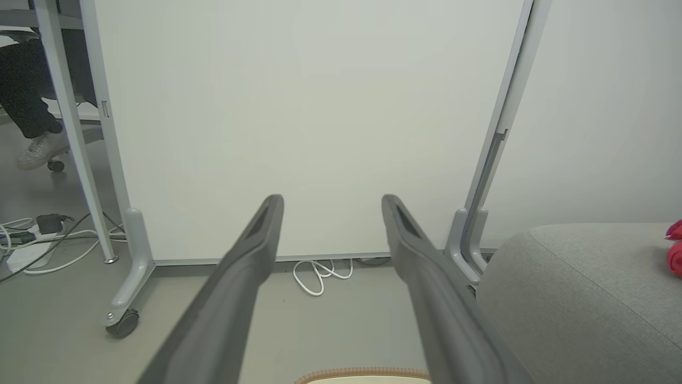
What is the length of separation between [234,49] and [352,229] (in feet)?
1.868

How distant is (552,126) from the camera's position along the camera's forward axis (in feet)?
2.577

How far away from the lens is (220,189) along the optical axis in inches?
27.25

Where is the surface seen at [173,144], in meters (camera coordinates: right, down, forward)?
(-0.412, -0.094, 0.630)

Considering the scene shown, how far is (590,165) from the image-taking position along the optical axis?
86.9cm

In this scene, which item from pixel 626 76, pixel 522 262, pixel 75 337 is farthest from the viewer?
pixel 626 76

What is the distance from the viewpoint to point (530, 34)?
666 millimetres

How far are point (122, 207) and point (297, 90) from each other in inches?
21.78

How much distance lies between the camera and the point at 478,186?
832 mm

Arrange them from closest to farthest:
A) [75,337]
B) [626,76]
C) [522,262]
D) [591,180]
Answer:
[522,262] < [75,337] < [626,76] < [591,180]

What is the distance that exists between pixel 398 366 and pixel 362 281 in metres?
0.277

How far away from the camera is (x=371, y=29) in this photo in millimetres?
601

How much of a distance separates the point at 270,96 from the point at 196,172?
0.895ft

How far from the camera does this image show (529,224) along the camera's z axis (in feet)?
3.058

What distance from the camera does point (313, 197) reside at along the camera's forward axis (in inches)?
29.36

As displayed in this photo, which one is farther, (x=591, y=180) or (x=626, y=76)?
(x=591, y=180)

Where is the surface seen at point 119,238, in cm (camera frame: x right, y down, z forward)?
(-79.8, 19.8, 90.6)

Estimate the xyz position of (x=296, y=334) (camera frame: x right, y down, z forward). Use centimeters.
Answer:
(-11.4, 38.5, 65.4)

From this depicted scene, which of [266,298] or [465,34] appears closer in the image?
[465,34]

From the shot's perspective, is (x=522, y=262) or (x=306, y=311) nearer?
(x=522, y=262)

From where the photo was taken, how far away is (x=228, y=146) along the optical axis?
652 millimetres

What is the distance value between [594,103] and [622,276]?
0.638 metres

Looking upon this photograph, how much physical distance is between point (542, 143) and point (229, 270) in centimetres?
99.7
